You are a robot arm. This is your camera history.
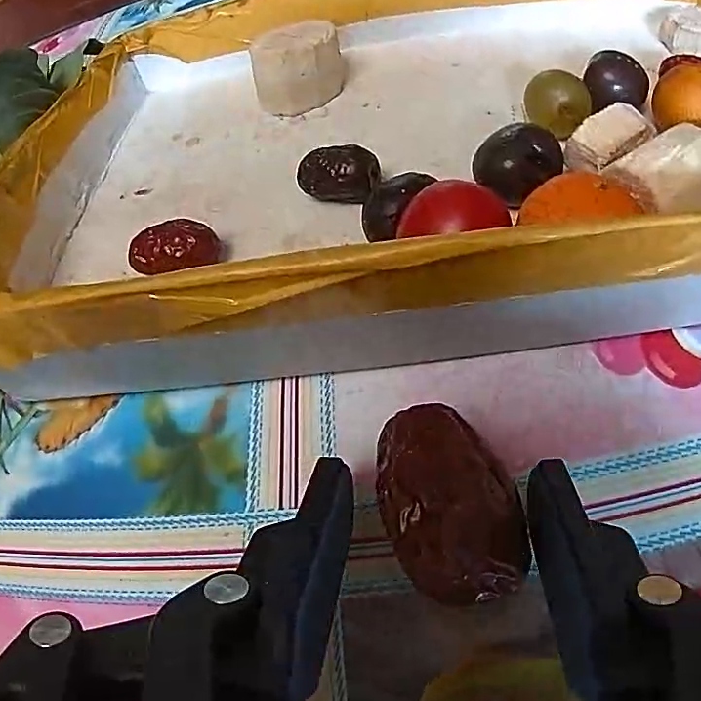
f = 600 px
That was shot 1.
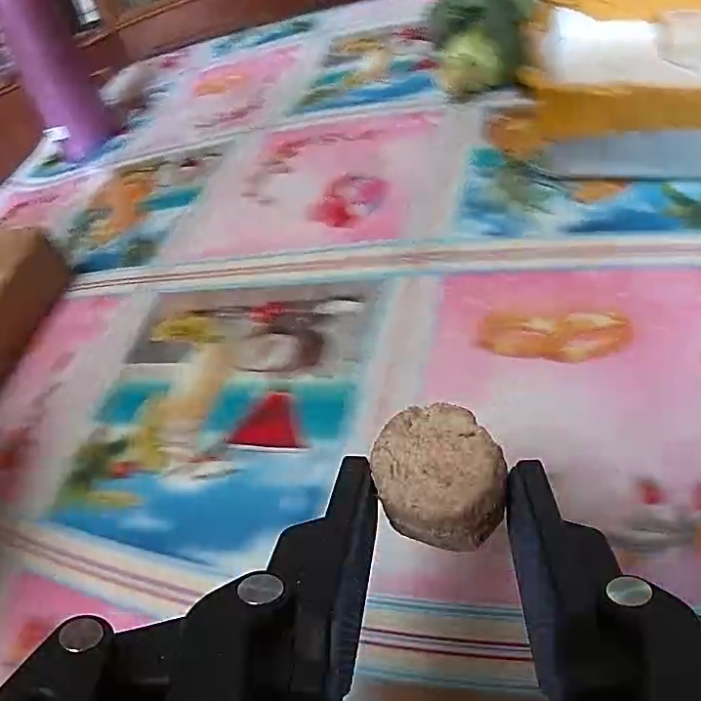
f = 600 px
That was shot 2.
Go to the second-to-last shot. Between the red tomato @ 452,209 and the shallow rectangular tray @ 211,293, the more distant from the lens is the red tomato.
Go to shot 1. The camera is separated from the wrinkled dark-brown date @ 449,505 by 10 cm.
